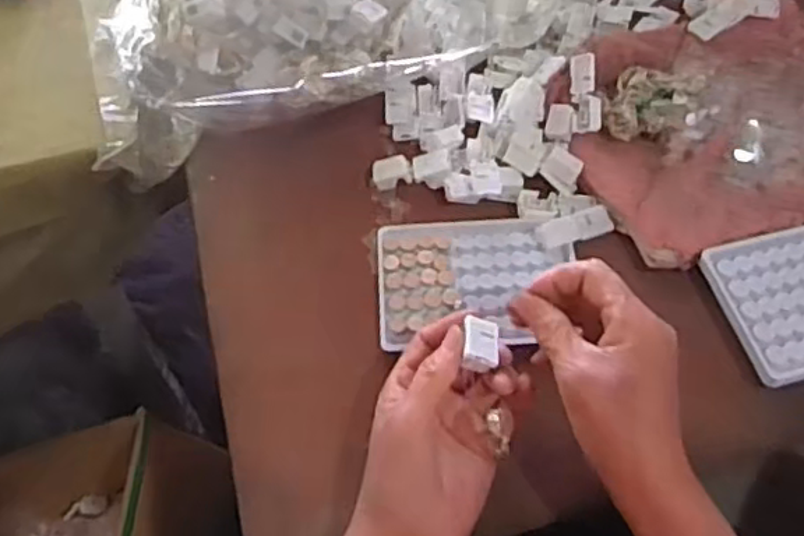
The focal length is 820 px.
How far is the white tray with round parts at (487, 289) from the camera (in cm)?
54.0
